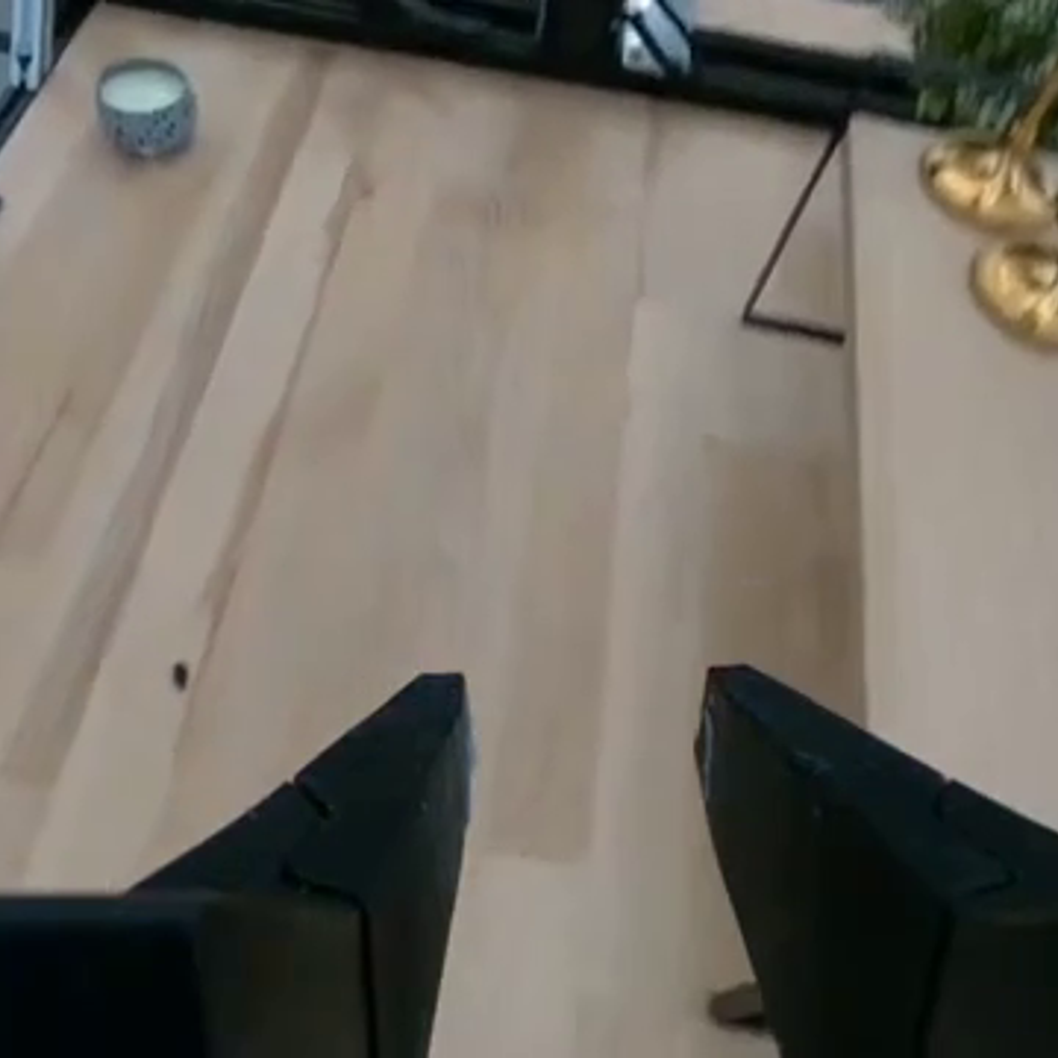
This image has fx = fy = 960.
Prompt: The short round whitish candle: how wide?
Response: 5.9 cm

